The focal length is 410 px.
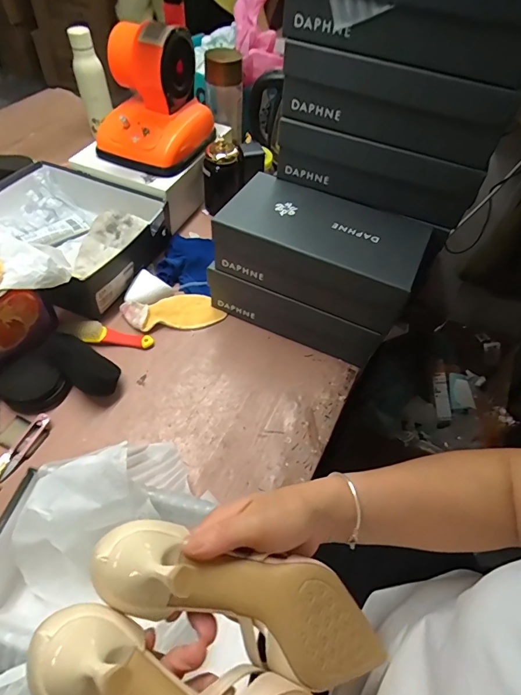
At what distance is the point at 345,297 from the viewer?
60.4cm

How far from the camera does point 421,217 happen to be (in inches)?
25.29

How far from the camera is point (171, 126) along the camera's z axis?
0.795 m

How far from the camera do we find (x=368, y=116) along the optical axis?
0.568 meters

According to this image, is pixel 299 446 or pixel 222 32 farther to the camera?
pixel 222 32

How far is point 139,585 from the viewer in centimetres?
26.6

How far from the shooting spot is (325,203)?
65.8cm

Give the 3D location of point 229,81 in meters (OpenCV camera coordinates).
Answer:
(-0.066, -0.565, 0.884)

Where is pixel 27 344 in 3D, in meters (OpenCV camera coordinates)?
(-0.340, -0.004, 0.606)

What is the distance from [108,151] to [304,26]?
0.455m

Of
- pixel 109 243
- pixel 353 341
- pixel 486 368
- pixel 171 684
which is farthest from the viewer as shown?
pixel 486 368

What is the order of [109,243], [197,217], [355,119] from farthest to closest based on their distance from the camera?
[197,217] > [109,243] > [355,119]

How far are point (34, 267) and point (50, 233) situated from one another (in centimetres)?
28.0

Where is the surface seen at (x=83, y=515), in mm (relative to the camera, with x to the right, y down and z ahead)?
(-174, 165, 408)

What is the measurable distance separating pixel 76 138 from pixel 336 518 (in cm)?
116.4

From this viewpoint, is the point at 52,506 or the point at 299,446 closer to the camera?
the point at 52,506

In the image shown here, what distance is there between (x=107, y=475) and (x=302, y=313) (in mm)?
380

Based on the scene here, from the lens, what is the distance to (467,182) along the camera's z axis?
58.0cm

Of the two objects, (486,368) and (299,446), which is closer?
(299,446)

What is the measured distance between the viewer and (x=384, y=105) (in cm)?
56.1

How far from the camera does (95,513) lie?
0.407 m

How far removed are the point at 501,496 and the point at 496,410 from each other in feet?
2.173

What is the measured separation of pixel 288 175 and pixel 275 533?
547 mm
